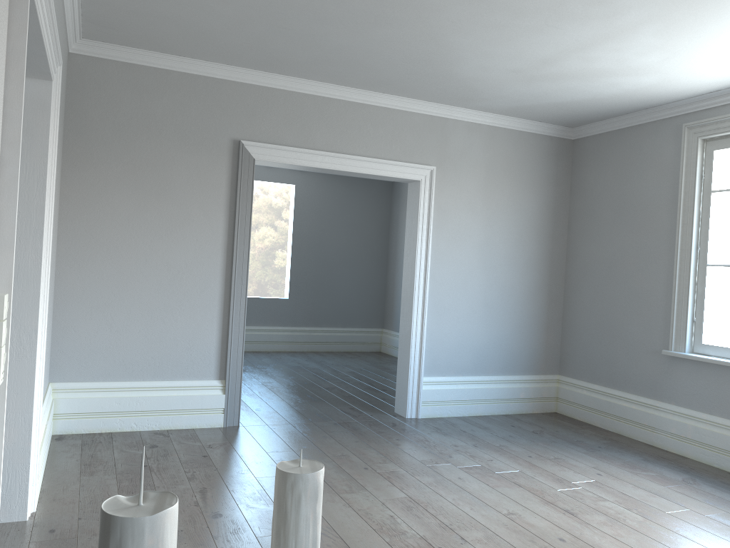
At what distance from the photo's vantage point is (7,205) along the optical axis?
1.59 metres

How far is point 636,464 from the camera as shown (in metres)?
4.51

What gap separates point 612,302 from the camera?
559 cm

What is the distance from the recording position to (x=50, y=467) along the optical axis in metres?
3.71

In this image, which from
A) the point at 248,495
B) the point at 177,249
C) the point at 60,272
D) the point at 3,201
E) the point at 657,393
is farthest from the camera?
the point at 657,393

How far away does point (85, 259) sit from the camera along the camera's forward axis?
4.46 meters

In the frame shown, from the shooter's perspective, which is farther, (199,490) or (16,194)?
(199,490)

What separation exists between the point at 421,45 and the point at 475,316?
2.60m

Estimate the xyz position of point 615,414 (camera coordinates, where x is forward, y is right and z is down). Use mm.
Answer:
(5436, 2155, 1240)

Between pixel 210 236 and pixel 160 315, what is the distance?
69cm

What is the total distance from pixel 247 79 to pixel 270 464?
2.85m

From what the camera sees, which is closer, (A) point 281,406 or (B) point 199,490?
(B) point 199,490

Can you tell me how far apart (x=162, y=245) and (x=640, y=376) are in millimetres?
3979

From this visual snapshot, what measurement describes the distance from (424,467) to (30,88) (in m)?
3.13

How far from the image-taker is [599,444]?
499 cm

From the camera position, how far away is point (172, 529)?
235 mm

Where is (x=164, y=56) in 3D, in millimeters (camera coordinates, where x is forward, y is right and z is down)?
(4577, -1453, -1542)

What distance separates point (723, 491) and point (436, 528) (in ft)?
6.92

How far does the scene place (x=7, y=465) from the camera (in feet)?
9.63

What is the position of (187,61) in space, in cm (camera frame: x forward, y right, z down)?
(465, -131, -153)

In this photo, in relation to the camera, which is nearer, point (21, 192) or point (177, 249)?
point (21, 192)

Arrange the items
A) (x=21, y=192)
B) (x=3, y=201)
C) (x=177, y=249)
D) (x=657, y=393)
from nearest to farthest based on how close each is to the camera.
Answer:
(x=3, y=201) < (x=21, y=192) < (x=177, y=249) < (x=657, y=393)

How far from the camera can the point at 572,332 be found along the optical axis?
6026mm
